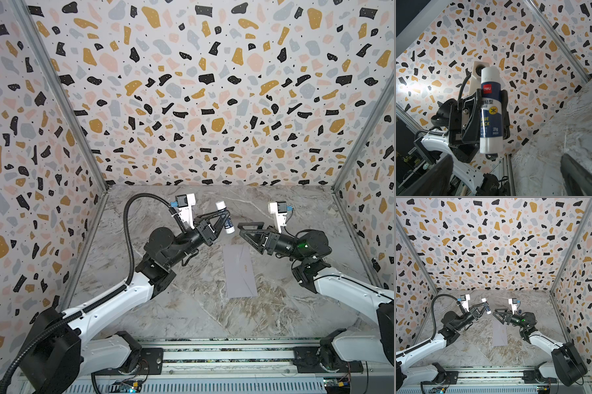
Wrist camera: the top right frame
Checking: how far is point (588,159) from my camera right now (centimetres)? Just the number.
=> 32.7
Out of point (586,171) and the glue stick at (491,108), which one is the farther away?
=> glue stick at (491,108)
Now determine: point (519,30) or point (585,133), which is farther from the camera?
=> point (519,30)
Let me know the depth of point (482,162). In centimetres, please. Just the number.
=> 79.8
